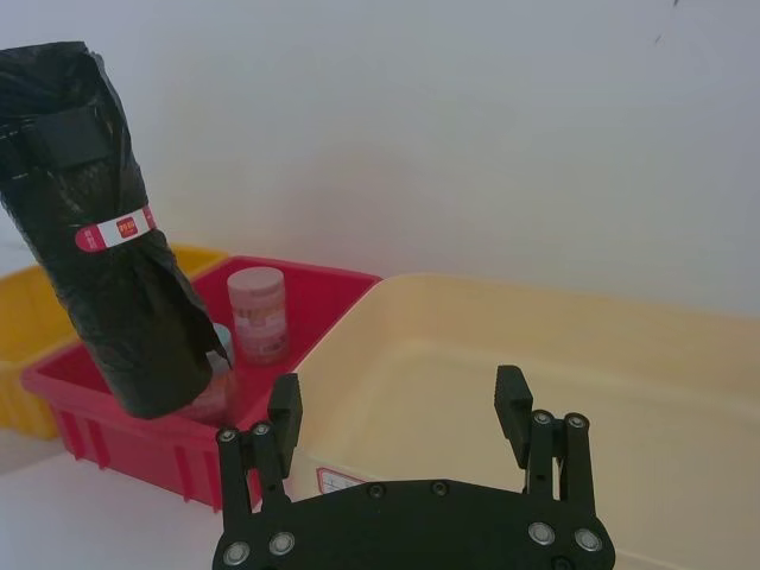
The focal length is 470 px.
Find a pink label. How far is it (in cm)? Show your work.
Pixel: (90, 239)
Edges: (76, 244), (152, 218)
Size in the image = √((152 - 76)² + (244 - 218)²) = 80 px
Actual size ≈ 2.9 cm
Distance = focal length · actual size / size in the image = 470 · 2.9 / 80 = 17.0 cm
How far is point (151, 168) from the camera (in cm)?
56.4
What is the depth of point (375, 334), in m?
0.414
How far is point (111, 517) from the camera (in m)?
0.287
